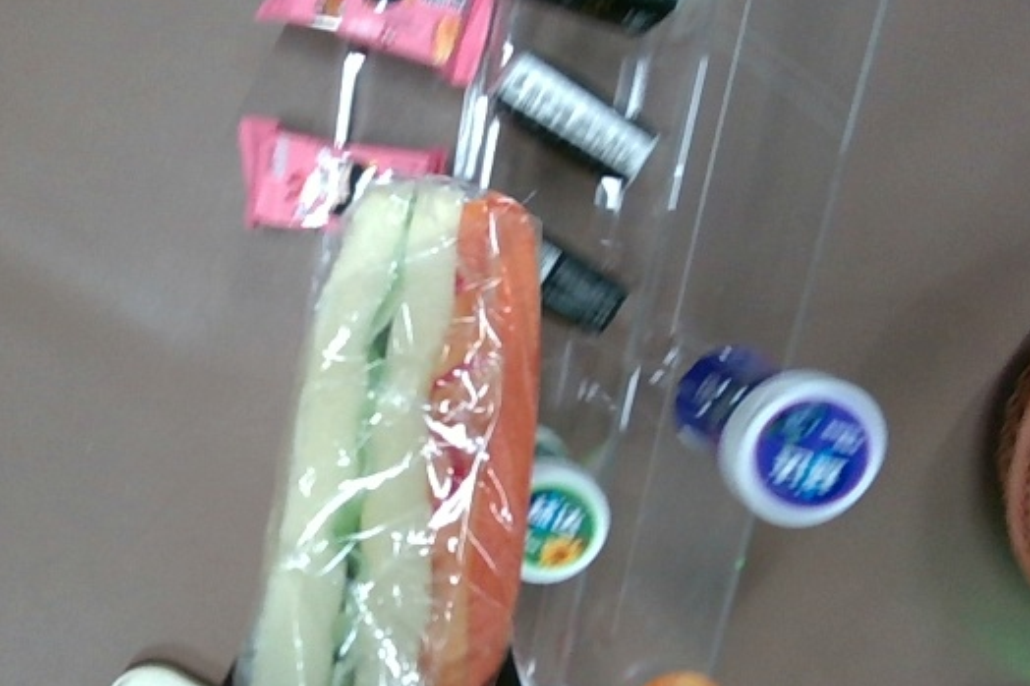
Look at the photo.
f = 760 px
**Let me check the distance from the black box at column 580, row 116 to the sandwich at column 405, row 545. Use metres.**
0.261 m.

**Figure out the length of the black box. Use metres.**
0.073 m.

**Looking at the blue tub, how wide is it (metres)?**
0.057 m.

